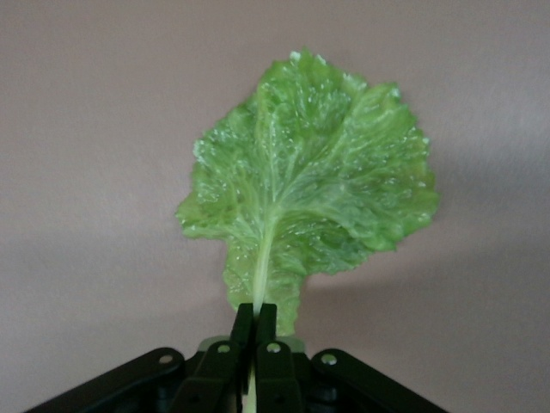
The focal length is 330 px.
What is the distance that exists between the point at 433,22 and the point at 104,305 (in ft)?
0.799

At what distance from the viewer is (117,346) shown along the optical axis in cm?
20.0

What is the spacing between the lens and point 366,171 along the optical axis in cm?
15.6

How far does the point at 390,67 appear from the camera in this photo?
0.574 ft

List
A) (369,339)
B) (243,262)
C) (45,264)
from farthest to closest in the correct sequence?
(45,264) > (369,339) > (243,262)

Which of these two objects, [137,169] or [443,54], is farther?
[137,169]

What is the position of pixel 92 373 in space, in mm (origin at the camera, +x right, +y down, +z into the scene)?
(-114, 101, 203)

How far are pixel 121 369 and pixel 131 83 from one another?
15.6 centimetres

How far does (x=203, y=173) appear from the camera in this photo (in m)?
0.169

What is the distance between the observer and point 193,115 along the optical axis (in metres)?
0.189

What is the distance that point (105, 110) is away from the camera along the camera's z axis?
19.5cm

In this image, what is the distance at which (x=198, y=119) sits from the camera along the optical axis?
188 mm

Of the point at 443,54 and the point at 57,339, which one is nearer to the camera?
the point at 443,54

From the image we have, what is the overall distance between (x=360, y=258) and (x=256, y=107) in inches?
3.57

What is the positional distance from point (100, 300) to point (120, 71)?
13.7 centimetres

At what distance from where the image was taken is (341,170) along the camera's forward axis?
0.154 meters

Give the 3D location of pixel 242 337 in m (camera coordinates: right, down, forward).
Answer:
(-0.014, 0.050, 0.131)

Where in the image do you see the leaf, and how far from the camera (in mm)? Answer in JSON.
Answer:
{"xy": [309, 188], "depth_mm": 153}
